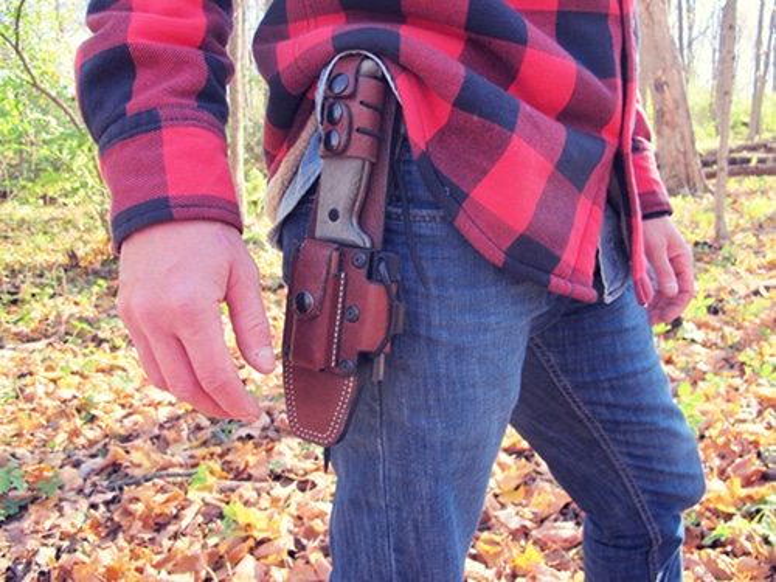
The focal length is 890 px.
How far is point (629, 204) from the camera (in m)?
0.831
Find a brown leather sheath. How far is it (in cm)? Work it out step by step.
Location: (342, 259)
Edges: (320, 443), (367, 58)
Apparent span = sqrt((367 - 320)^2 + (443 - 58)^2) = 388 px
Real span ≈ 30.0 cm
Distance from the camera = focal length * real span / apparent span = 890 * 30.0 / 388 = 68.8 cm
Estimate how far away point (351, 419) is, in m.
0.707
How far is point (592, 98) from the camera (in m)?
0.746
